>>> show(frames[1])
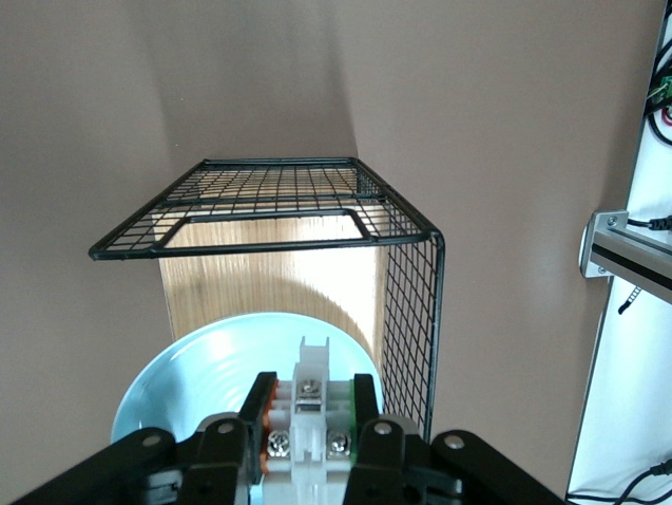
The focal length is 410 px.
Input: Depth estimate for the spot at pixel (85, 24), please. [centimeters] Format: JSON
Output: {"estimate_cm": 35.4}
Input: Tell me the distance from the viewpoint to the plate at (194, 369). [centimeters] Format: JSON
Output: {"estimate_cm": 28.6}
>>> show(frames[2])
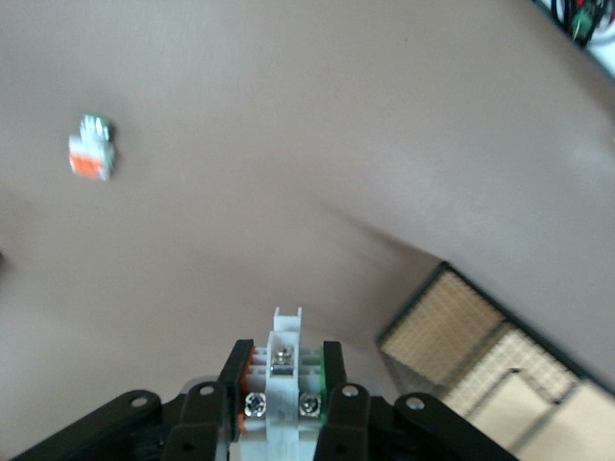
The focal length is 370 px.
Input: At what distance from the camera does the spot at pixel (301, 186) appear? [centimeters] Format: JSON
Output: {"estimate_cm": 47.5}
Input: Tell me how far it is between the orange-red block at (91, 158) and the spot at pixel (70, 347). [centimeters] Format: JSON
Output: {"estimate_cm": 27.3}
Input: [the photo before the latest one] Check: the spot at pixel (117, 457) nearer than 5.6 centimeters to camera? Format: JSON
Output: {"estimate": false}
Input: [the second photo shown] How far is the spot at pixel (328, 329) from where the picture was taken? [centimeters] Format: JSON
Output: {"estimate_cm": 54.4}
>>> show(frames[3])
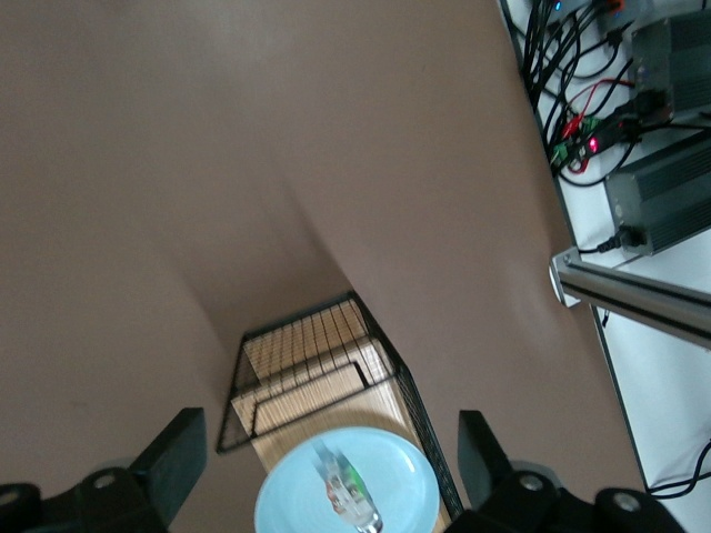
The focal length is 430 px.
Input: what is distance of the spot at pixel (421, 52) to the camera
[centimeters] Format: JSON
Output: {"estimate_cm": 52.4}
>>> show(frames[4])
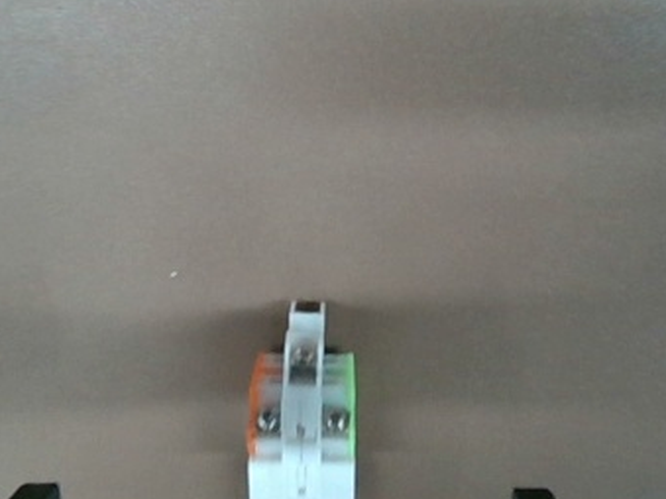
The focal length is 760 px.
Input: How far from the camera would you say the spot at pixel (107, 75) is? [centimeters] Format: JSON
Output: {"estimate_cm": 21.6}
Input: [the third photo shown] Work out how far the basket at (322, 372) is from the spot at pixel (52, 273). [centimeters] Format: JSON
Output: {"estimate_cm": 35.4}
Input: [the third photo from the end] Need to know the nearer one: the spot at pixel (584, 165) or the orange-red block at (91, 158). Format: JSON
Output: {"estimate": "orange-red block at (91, 158)"}
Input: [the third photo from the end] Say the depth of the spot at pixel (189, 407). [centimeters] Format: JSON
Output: {"estimate_cm": 10.8}
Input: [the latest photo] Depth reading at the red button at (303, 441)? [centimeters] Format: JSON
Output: {"estimate_cm": 21.0}
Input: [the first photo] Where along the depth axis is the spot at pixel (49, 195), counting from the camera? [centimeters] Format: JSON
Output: {"estimate_cm": 39.7}
